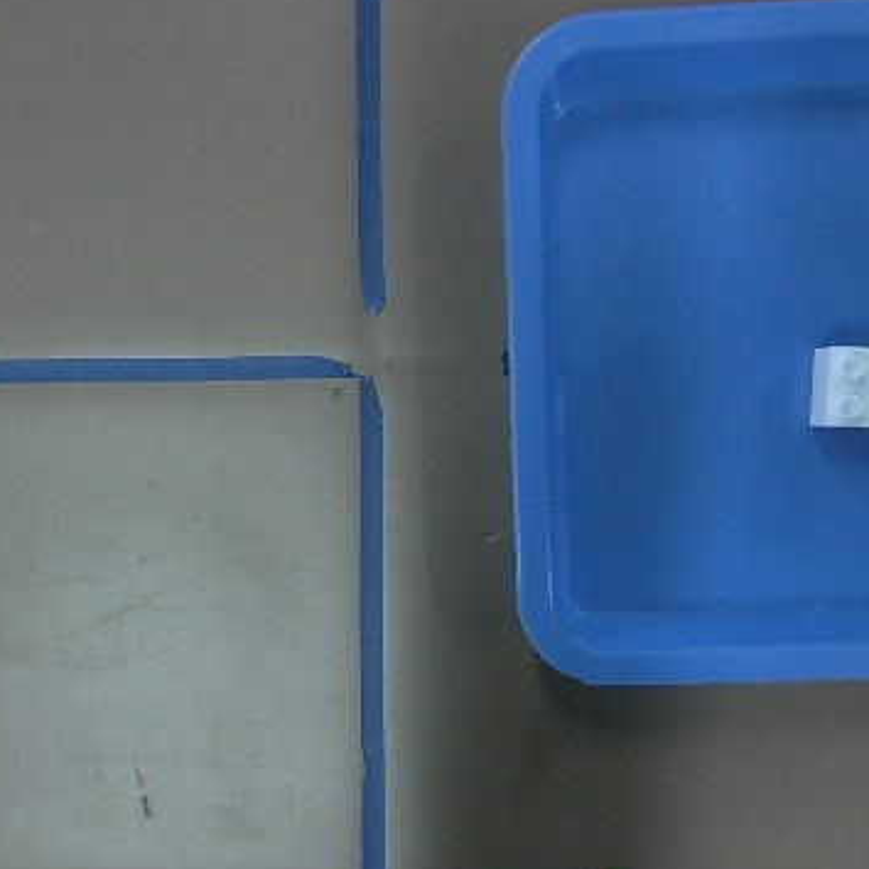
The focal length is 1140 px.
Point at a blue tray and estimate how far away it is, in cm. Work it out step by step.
Pixel: (747, 187)
Endpoints: (804, 4), (826, 677)
Apparent size = √((826 - 804)² + (677 - 4)²) = 673 px
Real size ≈ 26.0 cm
Distance = focal length · real size / apparent size = 1140 · 26.0 / 673 = 44.0 cm
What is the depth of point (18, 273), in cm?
49.5
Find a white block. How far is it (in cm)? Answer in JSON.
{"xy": [867, 389], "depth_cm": 45.7}
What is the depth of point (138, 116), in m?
0.486
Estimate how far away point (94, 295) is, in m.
0.493
